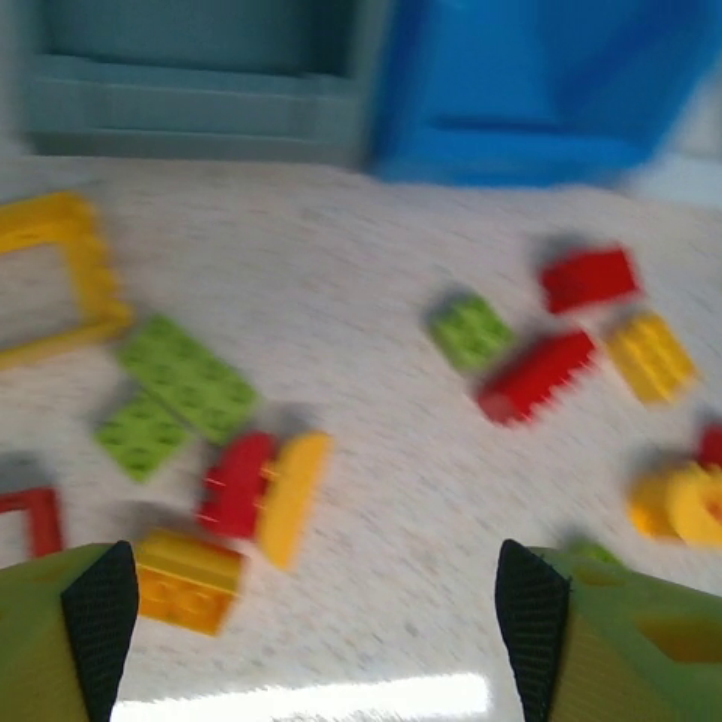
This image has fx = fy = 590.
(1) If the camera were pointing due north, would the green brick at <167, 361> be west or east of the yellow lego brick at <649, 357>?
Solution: west
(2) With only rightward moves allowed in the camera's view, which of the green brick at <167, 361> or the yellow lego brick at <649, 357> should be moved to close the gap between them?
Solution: the green brick
